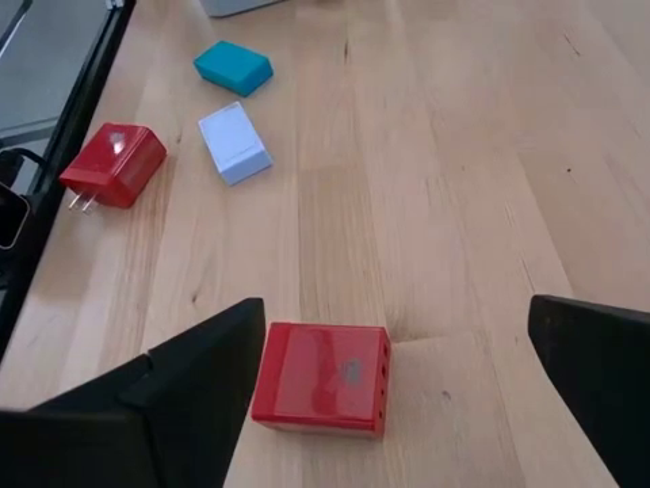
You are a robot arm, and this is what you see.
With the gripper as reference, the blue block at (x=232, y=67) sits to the left.
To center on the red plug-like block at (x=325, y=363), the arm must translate left.
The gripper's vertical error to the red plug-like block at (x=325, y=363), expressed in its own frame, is 6 centimeters down.
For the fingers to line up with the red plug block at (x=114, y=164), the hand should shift 18 centimeters left.
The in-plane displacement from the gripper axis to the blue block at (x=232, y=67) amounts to 12 centimeters left and 6 centimeters up.
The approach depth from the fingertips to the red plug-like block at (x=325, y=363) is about 7 centimeters.
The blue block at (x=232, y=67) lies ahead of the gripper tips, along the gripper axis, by 29 centimeters.
